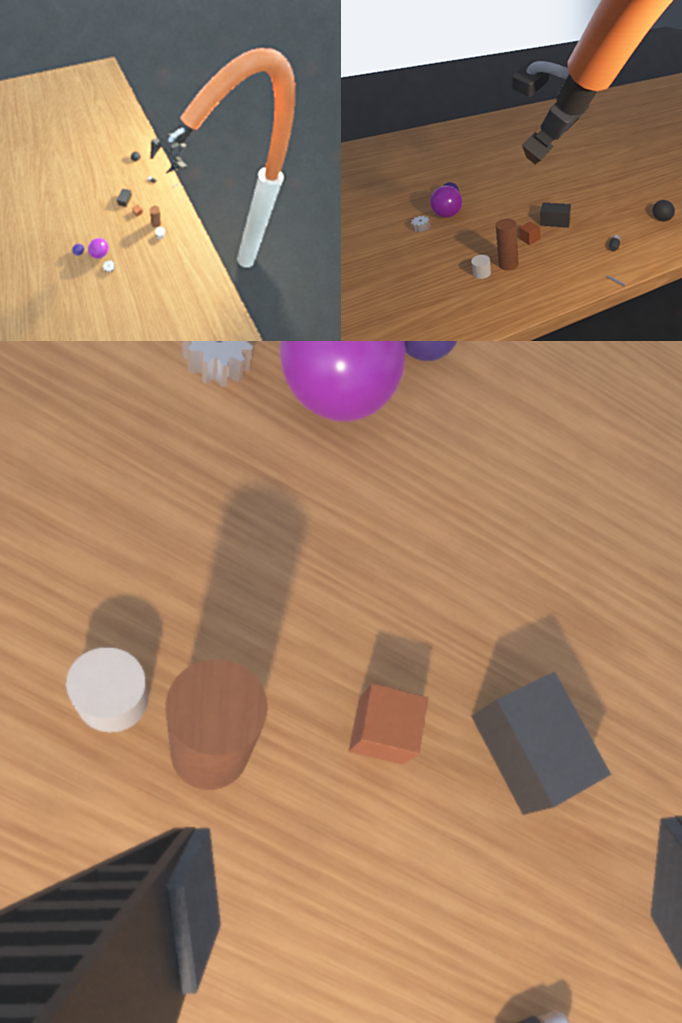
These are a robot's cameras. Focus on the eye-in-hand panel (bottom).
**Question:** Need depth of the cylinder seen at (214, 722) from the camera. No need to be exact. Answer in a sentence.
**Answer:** In camera coordinates, the cylinder seen at (214, 722) has a depth of 25 cm.

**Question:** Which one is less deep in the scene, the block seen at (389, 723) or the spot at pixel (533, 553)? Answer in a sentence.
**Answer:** The block seen at (389, 723) and the spot at pixel (533, 553) differ in depth, and the closer of them is the block seen at (389, 723).

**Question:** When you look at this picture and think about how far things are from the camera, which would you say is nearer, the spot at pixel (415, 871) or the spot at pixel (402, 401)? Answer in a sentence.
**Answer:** The spot at pixel (415, 871) and the spot at pixel (402, 401) differ in depth, and the closer of them is the spot at pixel (415, 871).

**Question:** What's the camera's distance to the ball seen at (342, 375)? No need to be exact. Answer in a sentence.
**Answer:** From the look of it, the ball seen at (342, 375) is 35 cm from the camera.

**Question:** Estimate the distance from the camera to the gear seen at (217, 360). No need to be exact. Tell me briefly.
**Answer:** The gear seen at (217, 360) sits 38 cm from the camera.

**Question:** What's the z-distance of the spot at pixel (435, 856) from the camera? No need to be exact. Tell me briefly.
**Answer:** The spot at pixel (435, 856) sits 34 cm from the camera.

